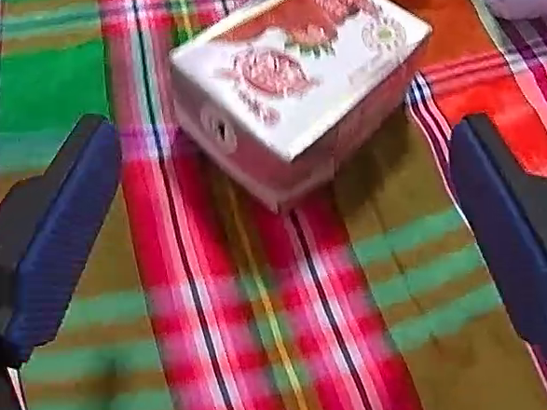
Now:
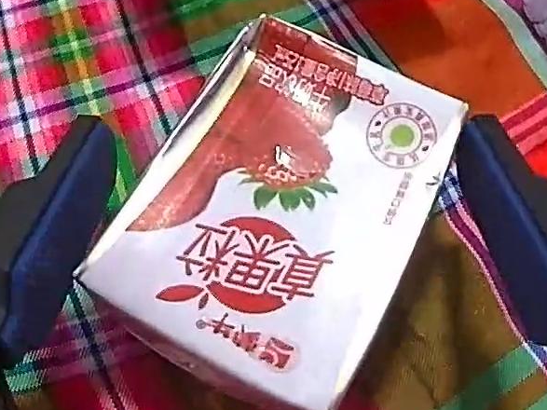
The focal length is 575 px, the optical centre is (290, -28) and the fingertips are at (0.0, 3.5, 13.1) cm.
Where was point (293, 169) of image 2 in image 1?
[312, 36]
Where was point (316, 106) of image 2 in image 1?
[336, 9]
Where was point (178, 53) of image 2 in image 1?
out of view
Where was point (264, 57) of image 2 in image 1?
out of view
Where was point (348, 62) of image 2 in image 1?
out of view
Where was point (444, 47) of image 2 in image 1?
[425, 7]
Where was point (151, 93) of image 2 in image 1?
[223, 6]
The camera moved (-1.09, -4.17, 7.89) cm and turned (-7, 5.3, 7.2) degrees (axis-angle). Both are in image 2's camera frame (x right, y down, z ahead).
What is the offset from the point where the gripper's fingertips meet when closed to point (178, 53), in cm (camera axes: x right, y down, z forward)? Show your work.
In image 1: out of view, so can't triangulate
Depth ≈ 15.7 cm
Right of the camera = (x − centre x) × depth / focal length = (178 − 290) × 15.7 / 575 = -3.1 cm
Down from the camera = (y − centre y) × depth / focal length = (53 − (-28)) × 15.7 / 575 = 2.2 cm
From the fingertips = (right, down, depth) − fingertips = (-3.1, 2.2, 15.7) − (0.0, 3.5, 13.1) = (-3.1, -1.3, 2.6) cm
Would closing now pinch that exact spot? no
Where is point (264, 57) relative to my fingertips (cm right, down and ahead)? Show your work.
In image 1: out of view, so can't triangulate
Depth ≈ 12.1 cm
Right of the camera = (x − centre x) × depth / focal length = (264 − 290) × 12.1 / 575 = -0.5 cm
Down from the camera = (y − centre y) × depth / focal length = (57 − (-28)) × 12.1 / 575 = 1.8 cm
From the fingertips = (right, down, depth) − fingertips = (-0.5, 1.8, 12.1) − (0.0, 3.5, 13.1) = (-0.5, -1.7, -1.0) cm
Would closing now pinch that exact spot? no
